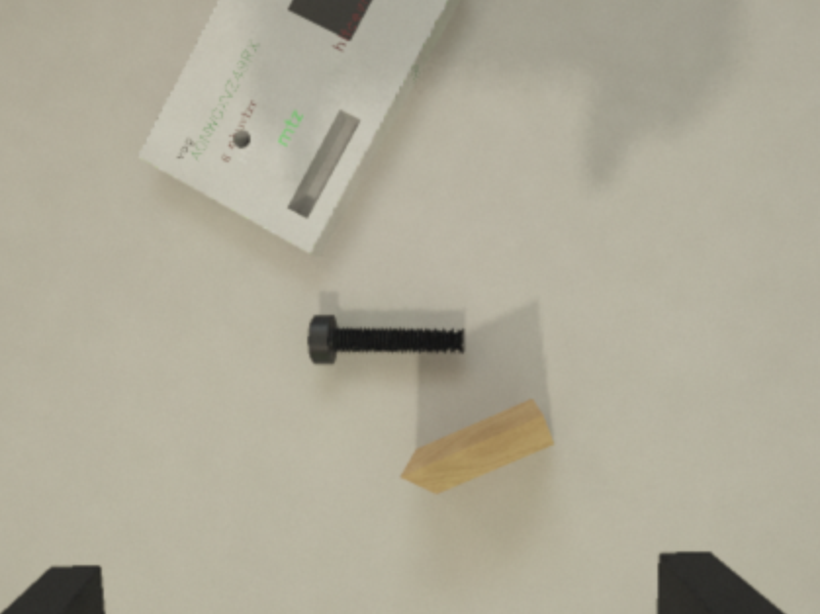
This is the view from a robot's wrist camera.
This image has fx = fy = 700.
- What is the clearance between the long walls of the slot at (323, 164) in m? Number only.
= 0.009
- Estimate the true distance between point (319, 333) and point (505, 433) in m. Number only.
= 0.078
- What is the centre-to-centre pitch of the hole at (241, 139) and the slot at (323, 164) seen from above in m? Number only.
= 0.034
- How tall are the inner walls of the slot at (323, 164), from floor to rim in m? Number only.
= 0.013
